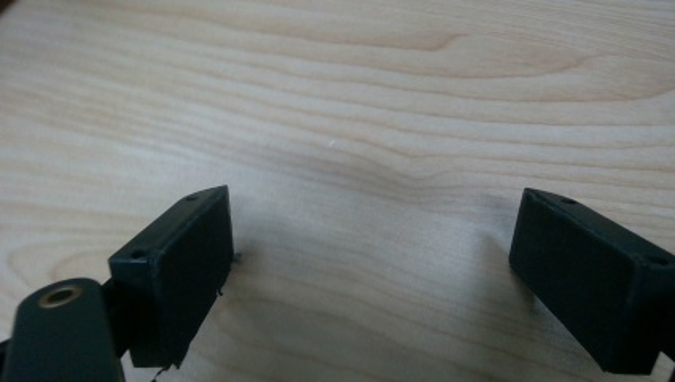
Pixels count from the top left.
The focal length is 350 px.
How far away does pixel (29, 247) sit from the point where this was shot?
Around 10.5 centimetres.
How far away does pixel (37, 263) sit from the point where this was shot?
Around 10.3 centimetres.
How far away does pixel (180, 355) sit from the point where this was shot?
Around 6.8 centimetres.
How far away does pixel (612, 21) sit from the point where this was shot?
Around 14.8 centimetres.
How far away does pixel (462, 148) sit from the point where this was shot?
Around 11.9 centimetres.
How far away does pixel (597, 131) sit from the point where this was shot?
Around 12.2 centimetres.
